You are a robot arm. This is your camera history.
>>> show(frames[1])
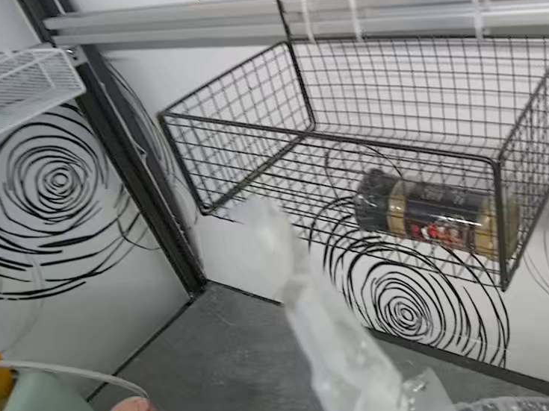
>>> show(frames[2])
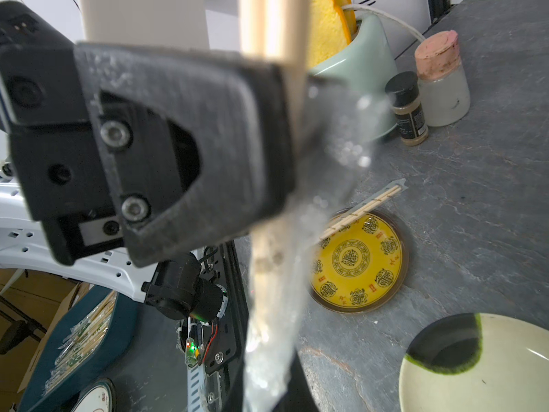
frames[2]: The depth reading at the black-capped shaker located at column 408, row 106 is 336 millimeters.
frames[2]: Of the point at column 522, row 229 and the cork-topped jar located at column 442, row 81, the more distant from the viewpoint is the cork-topped jar located at column 442, row 81.
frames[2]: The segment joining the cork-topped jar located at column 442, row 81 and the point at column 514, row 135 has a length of 111 millimeters.
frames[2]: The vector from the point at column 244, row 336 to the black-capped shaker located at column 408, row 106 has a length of 412 millimeters.
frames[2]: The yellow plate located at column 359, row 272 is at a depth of 322 millimeters.
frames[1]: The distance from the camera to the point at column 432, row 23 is 372 millimeters.
